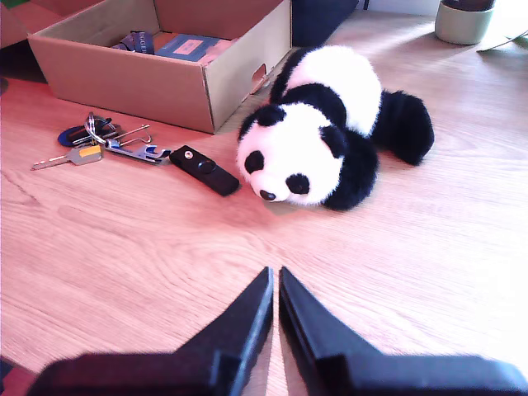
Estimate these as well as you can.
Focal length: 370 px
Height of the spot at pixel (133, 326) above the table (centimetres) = 0.0
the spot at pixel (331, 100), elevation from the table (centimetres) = 6.0
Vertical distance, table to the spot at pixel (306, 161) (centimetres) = 4.6
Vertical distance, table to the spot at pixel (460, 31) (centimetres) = 1.7
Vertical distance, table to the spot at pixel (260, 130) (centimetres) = 5.6
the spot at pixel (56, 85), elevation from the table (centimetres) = 1.8
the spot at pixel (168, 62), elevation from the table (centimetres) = 6.8
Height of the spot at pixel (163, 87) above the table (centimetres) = 4.3
